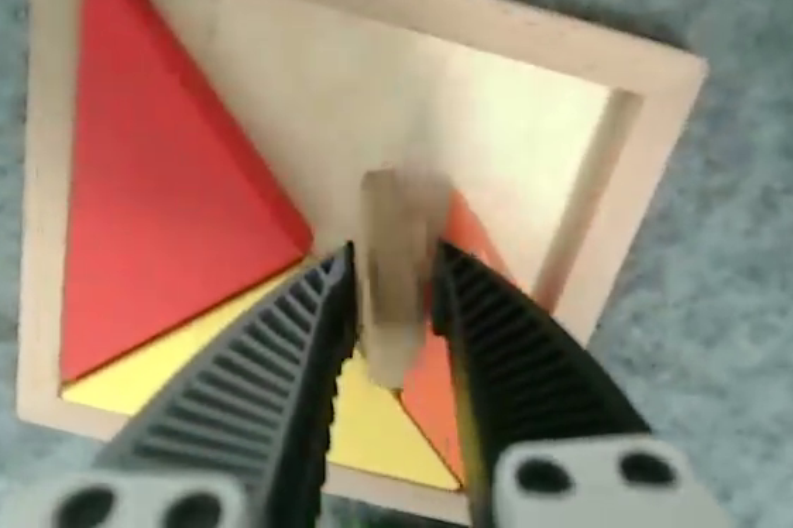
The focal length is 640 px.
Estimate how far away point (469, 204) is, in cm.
13.3
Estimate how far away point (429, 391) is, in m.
0.14
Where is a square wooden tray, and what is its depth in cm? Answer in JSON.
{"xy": [352, 62], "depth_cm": 12.1}
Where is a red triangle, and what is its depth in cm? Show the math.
Pixel: (182, 220)
Opposite edges: (73, 161), (269, 173)
Span in pixels = sqrt((269 - 73)^2 + (173 - 161)^2) = 196 px
Physical span ≈ 3.8 cm
Distance from the camera = focal length * physical span / span in pixels = 640 * 3.8 / 196 = 12.4 cm
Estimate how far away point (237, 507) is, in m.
0.07
